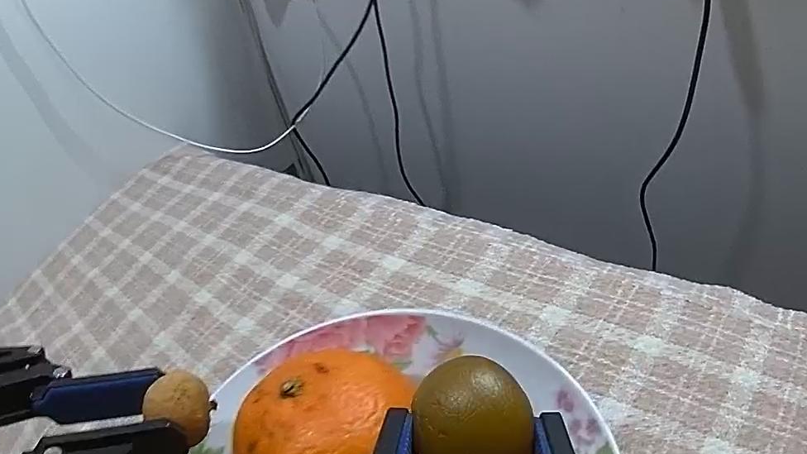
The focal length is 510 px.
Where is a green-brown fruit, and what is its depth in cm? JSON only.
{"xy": [470, 411], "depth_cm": 11.1}
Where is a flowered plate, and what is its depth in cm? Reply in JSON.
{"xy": [414, 340], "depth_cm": 21.1}
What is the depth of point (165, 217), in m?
0.371
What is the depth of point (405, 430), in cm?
11.3
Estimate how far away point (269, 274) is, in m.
0.297
